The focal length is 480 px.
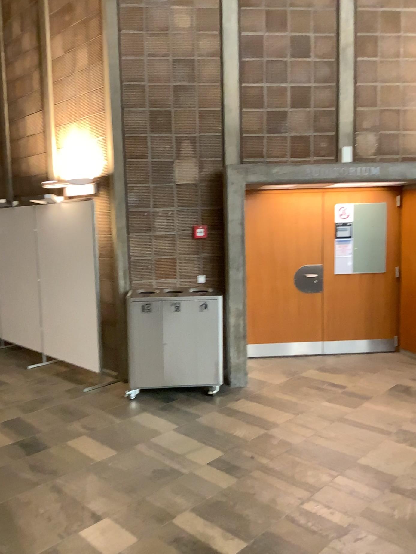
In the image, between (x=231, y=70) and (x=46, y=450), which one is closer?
(x=46, y=450)

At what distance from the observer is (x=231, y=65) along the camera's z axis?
4853mm

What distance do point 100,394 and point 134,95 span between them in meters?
3.03

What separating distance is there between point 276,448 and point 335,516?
843 mm

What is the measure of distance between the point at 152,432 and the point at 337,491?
151cm

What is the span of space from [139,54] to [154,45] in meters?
0.18

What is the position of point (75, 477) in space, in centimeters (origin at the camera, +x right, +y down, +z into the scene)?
(-88, 133, 319)

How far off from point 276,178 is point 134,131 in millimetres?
1538

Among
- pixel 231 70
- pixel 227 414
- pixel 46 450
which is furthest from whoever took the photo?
pixel 231 70

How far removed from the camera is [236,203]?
4724 millimetres

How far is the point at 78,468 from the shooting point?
3.30m

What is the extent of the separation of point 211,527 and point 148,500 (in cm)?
47

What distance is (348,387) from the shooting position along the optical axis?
4.74 metres

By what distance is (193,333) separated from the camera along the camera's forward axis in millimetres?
4587

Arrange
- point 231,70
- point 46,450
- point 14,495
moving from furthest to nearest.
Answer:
point 231,70 > point 46,450 > point 14,495

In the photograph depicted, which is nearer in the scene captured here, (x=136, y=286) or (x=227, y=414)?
(x=227, y=414)

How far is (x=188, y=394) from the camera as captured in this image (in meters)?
4.67

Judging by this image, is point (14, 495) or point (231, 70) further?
point (231, 70)

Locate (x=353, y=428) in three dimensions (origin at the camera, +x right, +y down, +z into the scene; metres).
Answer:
(1.16, 1.21, 3.85)

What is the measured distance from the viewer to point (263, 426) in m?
3.93

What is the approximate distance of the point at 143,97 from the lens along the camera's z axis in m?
4.86

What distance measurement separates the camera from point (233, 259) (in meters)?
4.78

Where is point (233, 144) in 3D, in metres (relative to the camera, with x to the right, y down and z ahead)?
(0.26, -1.34, 4.83)
